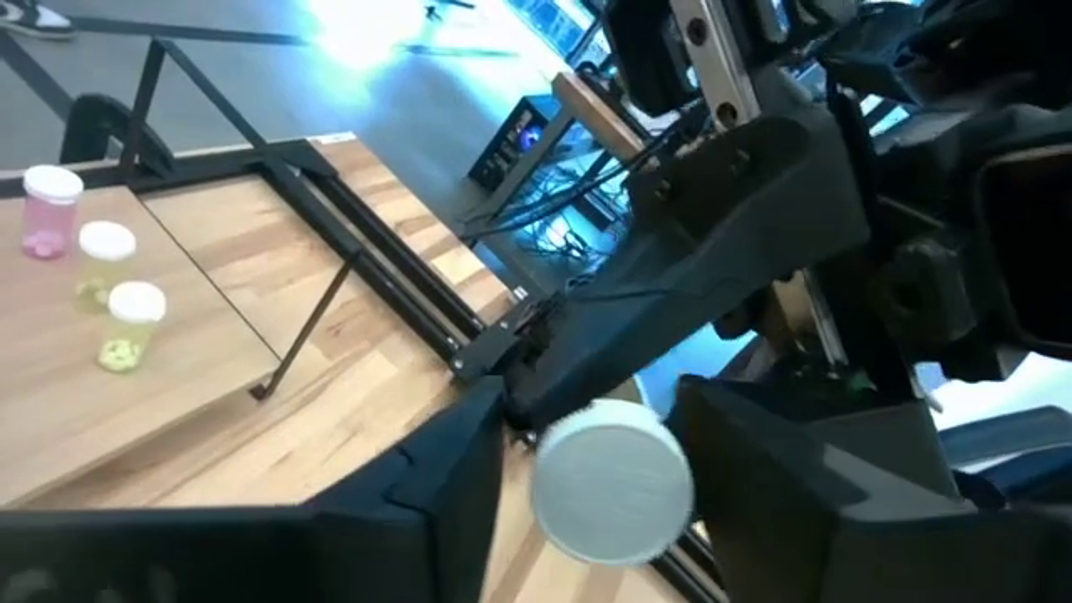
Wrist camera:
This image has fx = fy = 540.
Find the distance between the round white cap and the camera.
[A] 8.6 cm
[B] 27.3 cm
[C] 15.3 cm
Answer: [A]
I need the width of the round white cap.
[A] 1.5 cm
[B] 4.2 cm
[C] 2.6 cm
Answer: [C]
